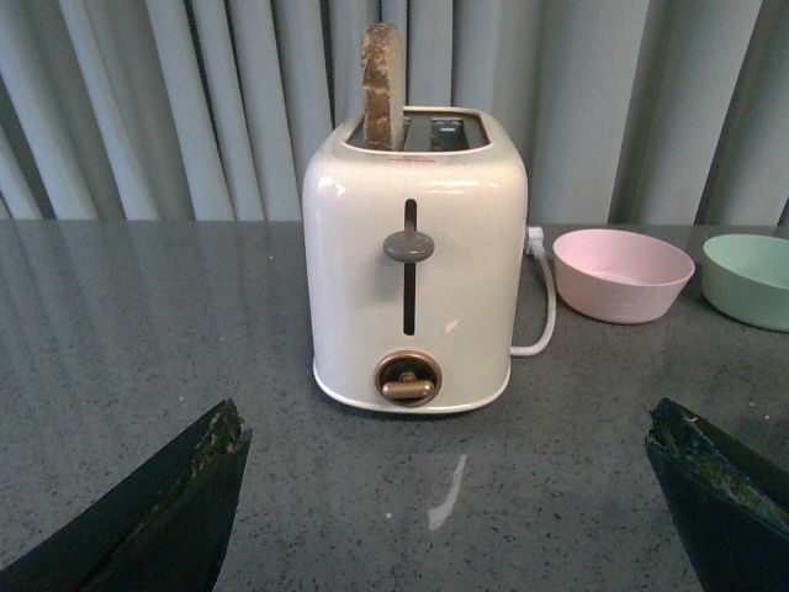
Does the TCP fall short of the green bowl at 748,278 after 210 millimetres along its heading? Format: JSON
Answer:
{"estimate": true}
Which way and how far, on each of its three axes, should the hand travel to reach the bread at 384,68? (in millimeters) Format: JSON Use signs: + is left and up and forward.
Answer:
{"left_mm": 14, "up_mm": 44, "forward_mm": 245}
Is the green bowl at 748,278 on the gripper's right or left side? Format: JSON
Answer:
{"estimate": "right"}
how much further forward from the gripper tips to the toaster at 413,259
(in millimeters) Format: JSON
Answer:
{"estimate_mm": 125}
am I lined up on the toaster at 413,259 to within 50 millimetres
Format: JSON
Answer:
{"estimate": true}
